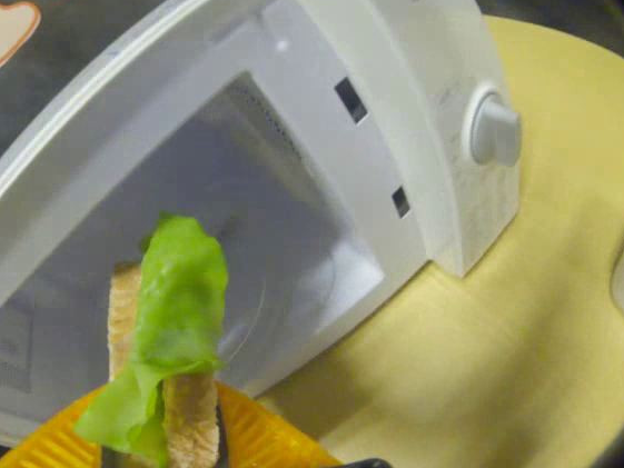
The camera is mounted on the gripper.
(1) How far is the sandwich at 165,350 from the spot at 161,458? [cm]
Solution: 3.7 centimeters
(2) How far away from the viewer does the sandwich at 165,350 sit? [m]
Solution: 0.089 meters
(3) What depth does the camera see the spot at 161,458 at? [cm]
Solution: 7.5 centimeters
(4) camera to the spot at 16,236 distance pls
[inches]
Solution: 3.4 inches
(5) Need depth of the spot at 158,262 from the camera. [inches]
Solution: 4.1 inches
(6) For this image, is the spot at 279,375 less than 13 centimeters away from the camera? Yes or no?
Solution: No
